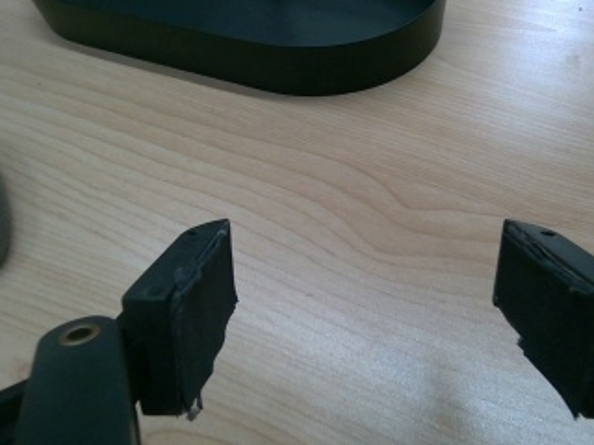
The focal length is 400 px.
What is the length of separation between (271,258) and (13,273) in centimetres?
11.0

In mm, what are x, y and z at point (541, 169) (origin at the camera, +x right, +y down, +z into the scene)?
(111, -24, 175)

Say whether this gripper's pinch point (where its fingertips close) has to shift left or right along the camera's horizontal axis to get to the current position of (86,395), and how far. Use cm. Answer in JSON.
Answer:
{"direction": "left", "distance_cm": 4.5}

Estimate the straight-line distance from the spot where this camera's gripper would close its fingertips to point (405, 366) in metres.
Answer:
0.054

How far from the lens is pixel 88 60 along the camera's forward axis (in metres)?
0.266

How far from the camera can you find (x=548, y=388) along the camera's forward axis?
0.414 ft

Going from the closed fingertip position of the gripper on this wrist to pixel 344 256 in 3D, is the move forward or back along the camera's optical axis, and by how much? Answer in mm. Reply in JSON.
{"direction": "forward", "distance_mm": 52}

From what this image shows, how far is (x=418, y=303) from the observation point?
0.148 metres

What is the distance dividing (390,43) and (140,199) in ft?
0.478

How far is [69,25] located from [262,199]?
0.636 feet

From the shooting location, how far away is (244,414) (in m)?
0.136

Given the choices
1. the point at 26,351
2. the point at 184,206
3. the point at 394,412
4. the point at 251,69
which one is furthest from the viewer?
the point at 251,69

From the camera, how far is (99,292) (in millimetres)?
169

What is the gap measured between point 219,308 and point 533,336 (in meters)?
0.066

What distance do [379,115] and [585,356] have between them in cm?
16.1

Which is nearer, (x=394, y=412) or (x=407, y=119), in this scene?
(x=394, y=412)

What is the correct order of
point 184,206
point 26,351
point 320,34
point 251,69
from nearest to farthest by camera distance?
point 26,351 < point 184,206 < point 251,69 < point 320,34

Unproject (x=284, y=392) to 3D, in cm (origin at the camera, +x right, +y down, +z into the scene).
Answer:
(-0.4, 5.8, 13.8)

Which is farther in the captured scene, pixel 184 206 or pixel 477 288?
pixel 184 206

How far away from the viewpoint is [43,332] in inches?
6.36

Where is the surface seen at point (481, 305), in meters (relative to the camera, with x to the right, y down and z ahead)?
(0.069, 0.031, 0.145)

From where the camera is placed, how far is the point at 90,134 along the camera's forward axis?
0.736 feet

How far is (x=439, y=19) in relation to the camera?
0.717 ft

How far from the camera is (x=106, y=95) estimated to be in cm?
24.2

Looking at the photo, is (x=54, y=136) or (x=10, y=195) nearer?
(x=10, y=195)

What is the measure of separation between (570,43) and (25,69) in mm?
334

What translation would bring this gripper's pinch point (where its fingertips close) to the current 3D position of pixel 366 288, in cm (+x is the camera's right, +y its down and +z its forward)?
(0.9, 1.9, 4.3)
